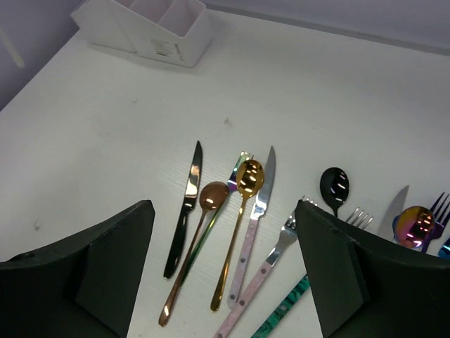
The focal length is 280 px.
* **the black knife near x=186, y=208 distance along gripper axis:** 141 mm.
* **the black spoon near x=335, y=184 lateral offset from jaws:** Right: 150 mm.
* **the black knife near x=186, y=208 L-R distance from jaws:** Left: 54 mm.
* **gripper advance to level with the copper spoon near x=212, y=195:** 151 mm.
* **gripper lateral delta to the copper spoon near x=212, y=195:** Left: 15 mm.
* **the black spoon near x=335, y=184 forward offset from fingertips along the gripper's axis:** 145 mm.
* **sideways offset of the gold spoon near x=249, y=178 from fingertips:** Right: 38 mm.
